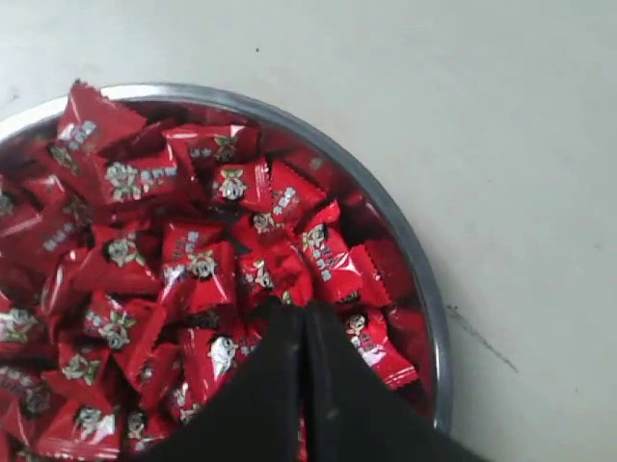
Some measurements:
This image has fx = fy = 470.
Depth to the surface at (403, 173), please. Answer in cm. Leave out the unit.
23.7
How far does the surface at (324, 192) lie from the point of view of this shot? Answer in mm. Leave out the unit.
216
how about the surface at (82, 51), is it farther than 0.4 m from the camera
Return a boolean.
false
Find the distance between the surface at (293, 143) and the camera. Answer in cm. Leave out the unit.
20.4
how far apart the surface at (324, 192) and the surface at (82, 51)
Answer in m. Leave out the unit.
0.146
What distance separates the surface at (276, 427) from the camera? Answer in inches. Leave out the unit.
2.6
